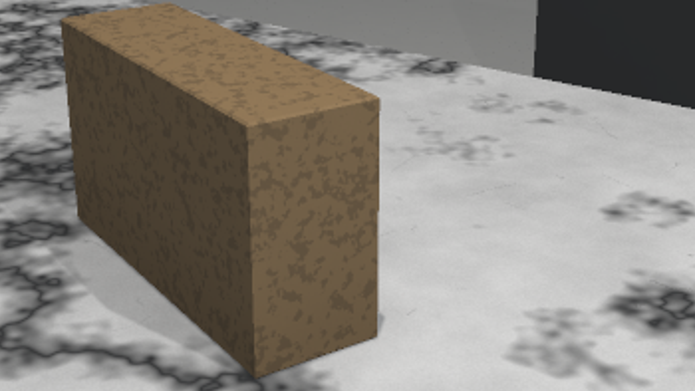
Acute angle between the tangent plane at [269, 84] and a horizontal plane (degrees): 0
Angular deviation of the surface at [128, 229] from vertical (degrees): 0
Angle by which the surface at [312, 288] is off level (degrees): 90
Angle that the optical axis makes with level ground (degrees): 23
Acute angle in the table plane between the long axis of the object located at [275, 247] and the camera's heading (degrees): 34
